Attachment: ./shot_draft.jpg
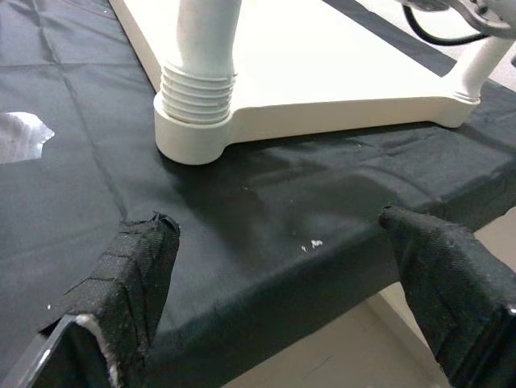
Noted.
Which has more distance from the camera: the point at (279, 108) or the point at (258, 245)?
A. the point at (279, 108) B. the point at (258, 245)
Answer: A
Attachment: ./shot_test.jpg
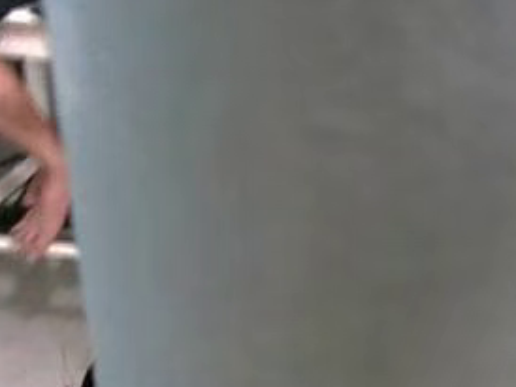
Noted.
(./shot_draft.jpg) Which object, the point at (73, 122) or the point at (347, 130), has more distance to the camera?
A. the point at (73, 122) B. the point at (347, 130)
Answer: B
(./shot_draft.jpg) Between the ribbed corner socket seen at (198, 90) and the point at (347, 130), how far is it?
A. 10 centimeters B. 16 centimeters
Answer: B
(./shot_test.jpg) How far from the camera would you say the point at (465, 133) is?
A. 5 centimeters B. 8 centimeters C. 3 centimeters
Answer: A
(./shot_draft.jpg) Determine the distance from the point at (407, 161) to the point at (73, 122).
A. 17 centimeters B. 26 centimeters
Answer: B
